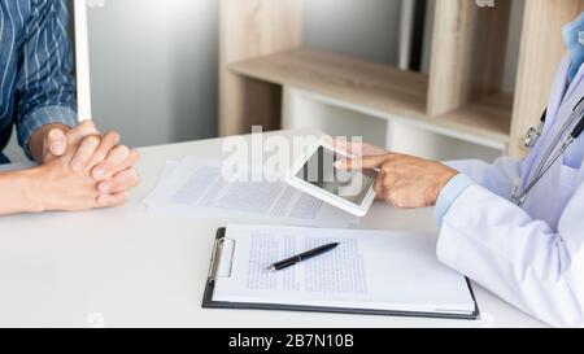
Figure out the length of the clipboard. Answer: 0.32 m.
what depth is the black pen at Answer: 1.58 m.
